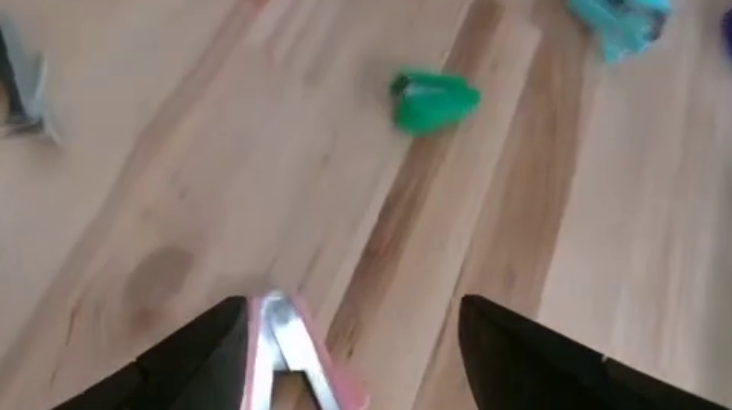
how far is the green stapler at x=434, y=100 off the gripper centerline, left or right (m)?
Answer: right 0.042
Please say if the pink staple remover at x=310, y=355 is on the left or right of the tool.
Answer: left
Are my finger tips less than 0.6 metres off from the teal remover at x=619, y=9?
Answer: yes
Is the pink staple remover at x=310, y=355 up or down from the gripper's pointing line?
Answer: down
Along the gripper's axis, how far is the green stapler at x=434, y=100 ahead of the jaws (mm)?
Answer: 129
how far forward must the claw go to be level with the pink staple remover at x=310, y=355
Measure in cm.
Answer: 5.7
